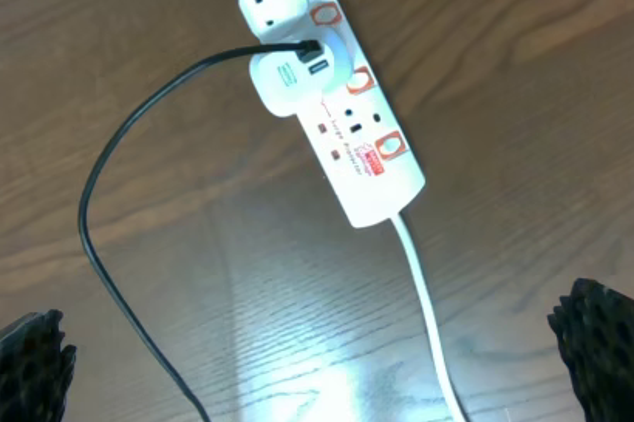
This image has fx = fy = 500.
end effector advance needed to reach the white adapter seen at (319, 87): 25.9 cm
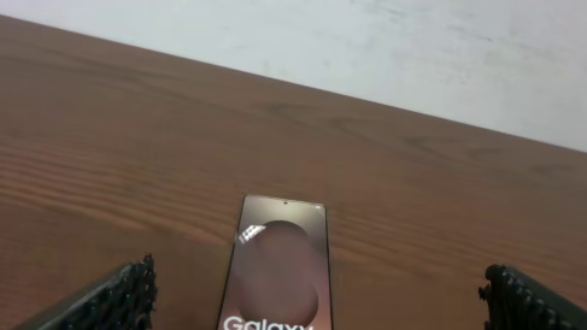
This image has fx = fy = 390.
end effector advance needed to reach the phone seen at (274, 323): 10.8 cm
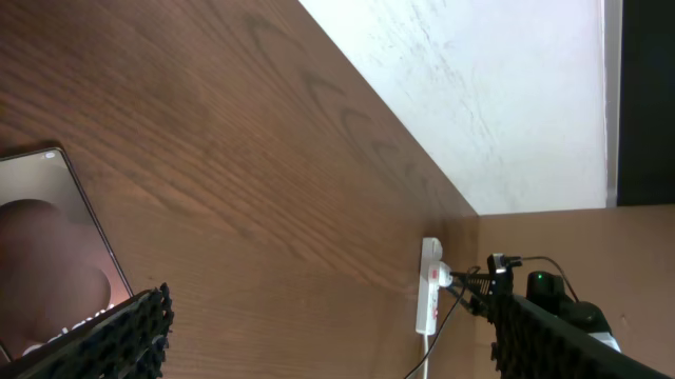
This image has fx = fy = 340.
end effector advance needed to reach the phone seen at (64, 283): 12.1 cm
